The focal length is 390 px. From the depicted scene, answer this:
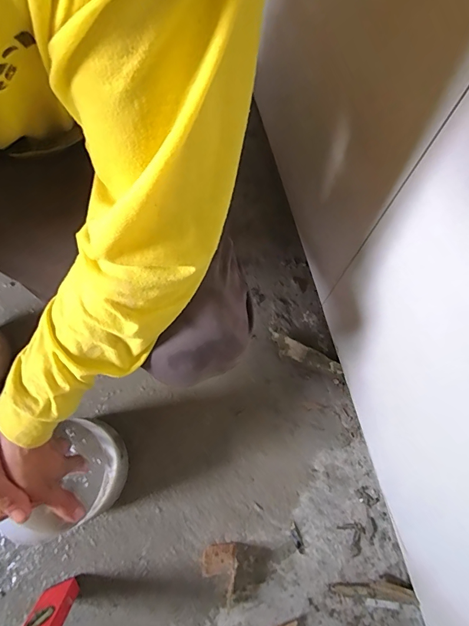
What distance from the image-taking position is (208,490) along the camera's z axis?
0.608m

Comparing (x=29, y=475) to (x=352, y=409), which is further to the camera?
(x=352, y=409)

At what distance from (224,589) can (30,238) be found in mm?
544

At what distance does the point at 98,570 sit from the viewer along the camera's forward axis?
575 mm

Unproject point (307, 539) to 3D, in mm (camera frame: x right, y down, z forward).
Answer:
(110, 343, 588)

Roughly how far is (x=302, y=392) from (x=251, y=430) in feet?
0.347

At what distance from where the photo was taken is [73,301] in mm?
319

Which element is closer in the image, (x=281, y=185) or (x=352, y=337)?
(x=352, y=337)

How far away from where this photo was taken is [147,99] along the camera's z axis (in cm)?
18.7

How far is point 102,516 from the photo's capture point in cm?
59.8

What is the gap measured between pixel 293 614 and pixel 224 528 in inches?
5.90

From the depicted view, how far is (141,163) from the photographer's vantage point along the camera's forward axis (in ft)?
0.724

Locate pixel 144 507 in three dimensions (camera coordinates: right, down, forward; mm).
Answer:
(-140, 303, 603)

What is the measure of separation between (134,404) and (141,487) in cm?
13.0

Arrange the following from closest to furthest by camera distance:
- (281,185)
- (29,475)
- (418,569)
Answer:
(29,475) → (418,569) → (281,185)

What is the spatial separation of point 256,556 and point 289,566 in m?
0.051

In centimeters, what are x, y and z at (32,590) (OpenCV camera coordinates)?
(-29.5, 40.6, 56.7)

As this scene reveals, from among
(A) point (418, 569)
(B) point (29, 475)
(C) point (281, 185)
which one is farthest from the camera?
(C) point (281, 185)

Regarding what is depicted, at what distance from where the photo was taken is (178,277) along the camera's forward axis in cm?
29.6

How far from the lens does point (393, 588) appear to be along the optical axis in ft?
1.817

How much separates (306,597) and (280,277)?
50.2cm

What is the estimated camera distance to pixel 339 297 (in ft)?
1.884
